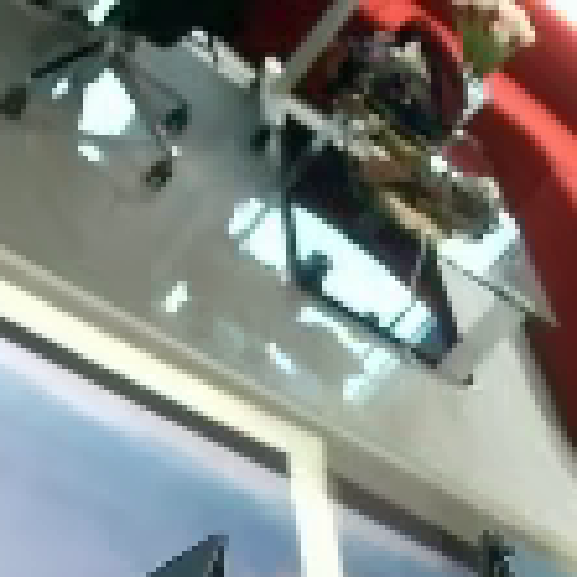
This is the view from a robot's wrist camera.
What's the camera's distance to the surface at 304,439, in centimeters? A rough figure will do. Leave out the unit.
109
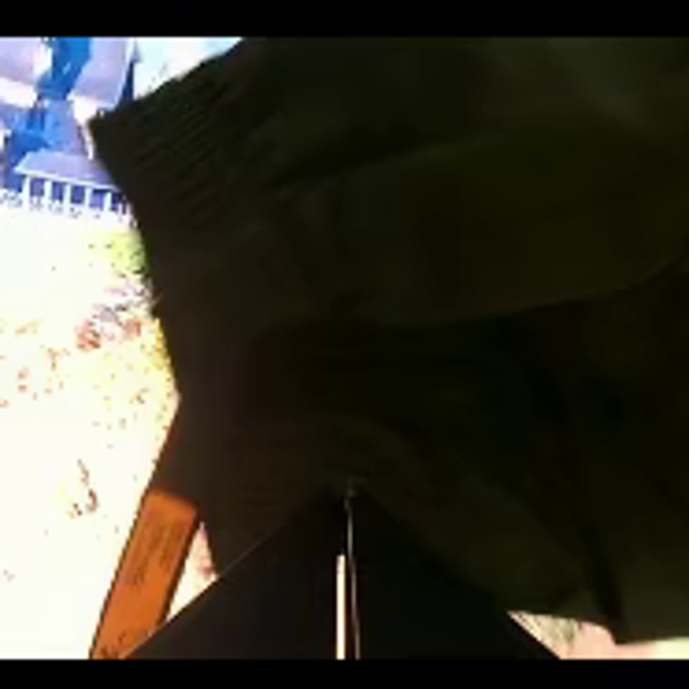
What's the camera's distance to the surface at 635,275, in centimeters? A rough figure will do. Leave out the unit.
33
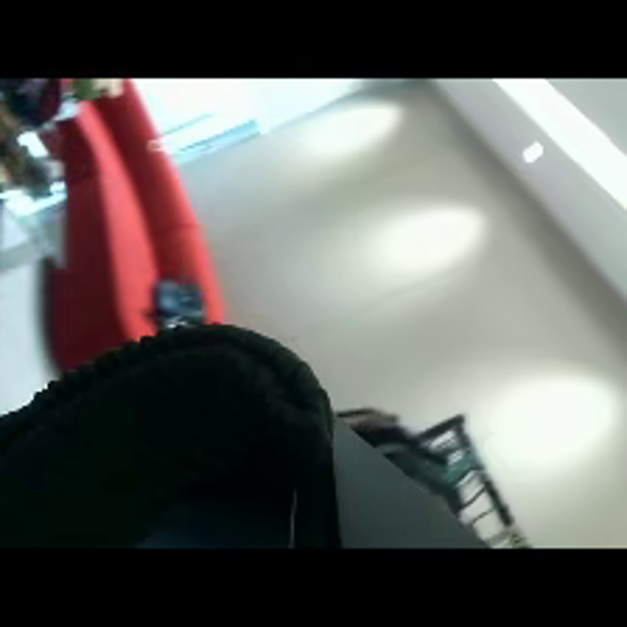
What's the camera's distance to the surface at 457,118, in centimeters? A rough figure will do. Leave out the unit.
428
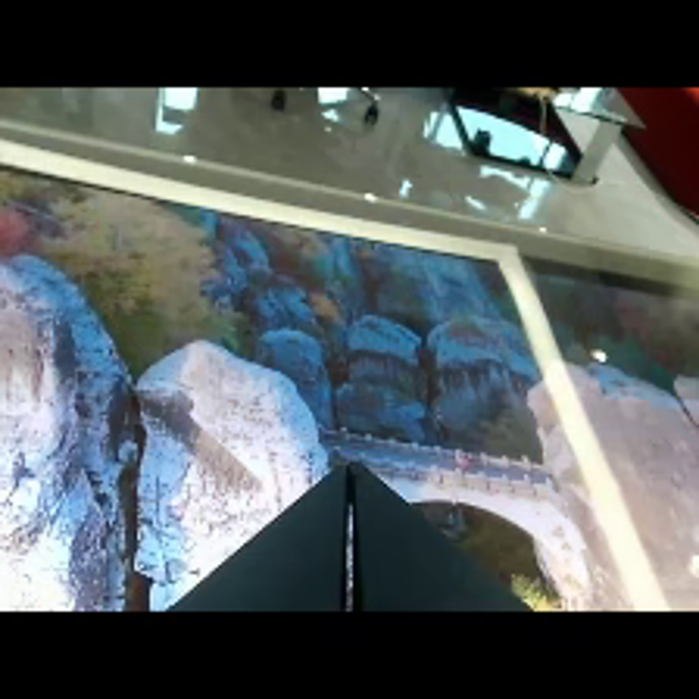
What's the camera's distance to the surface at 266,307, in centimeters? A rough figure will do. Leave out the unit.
82
